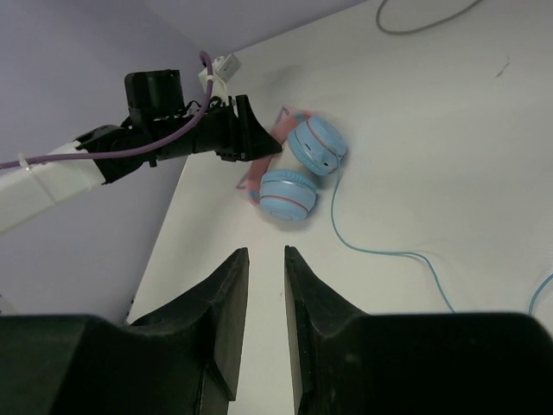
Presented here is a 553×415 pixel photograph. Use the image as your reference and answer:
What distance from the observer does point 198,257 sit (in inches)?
25.95

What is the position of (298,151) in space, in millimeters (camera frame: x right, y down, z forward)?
(27, -76, 450)

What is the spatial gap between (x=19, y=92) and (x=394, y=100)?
69.4cm

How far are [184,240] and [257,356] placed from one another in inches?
12.80

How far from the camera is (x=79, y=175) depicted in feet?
1.345

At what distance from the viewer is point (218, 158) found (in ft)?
2.402

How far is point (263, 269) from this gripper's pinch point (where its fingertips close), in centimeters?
38.5

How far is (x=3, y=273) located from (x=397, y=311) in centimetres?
73.6

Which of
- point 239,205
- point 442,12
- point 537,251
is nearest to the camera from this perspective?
point 537,251

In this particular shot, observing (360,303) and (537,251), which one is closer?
(537,251)

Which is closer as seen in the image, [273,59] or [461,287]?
[461,287]

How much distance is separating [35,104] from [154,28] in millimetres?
322

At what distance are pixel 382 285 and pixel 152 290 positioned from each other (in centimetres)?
53.3

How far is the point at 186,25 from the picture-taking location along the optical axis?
0.822 m

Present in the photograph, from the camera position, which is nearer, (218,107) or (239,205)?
(218,107)

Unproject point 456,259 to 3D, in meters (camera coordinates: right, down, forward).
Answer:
(0.179, 0.050, 0.340)

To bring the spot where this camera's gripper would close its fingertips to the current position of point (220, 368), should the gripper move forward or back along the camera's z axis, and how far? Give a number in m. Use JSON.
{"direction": "back", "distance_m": 0.083}

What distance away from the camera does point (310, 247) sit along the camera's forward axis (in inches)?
18.69

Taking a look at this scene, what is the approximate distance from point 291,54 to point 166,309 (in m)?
0.677

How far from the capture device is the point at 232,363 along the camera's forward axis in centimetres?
8.0

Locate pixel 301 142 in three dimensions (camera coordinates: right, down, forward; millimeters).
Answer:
(31, -88, 445)

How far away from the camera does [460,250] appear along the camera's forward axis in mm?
340

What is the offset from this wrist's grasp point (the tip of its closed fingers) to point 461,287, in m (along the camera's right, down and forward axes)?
(0.183, 0.056, 0.179)

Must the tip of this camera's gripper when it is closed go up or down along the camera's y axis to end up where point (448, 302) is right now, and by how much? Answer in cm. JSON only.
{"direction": "down", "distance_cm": 7.1}

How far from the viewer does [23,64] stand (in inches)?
25.84

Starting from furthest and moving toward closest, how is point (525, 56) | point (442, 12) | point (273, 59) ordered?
point (273, 59) > point (442, 12) > point (525, 56)

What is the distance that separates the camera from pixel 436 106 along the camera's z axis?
41.2cm
